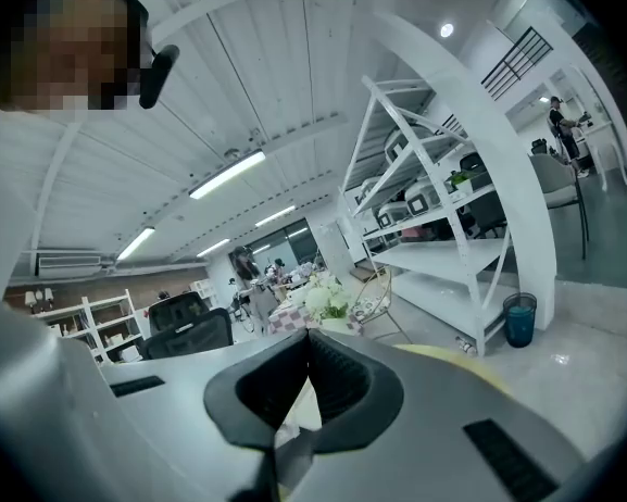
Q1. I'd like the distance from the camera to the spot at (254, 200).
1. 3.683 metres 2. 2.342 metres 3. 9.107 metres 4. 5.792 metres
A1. 1

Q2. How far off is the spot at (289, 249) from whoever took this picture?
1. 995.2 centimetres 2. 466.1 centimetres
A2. 2

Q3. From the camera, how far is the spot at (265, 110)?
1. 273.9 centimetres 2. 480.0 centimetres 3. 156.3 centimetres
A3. 3

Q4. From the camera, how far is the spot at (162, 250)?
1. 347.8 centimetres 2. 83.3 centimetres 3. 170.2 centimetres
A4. 1

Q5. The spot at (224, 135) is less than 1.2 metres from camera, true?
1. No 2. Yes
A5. 1

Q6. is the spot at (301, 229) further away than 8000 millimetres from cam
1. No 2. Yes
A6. 1

